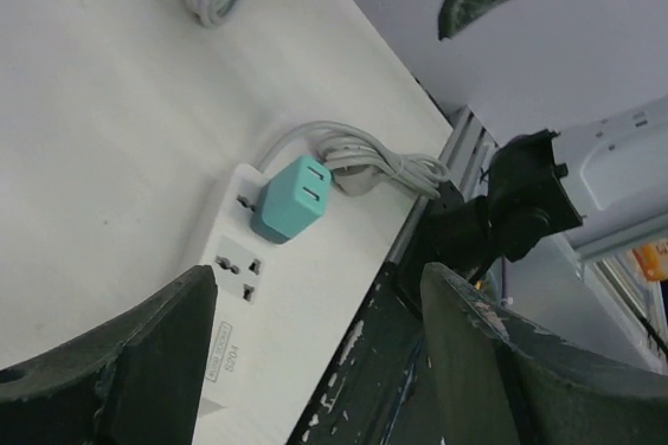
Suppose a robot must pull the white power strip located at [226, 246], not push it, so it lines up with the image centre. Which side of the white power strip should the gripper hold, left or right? Right.
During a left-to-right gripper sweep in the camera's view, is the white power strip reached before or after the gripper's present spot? Before.
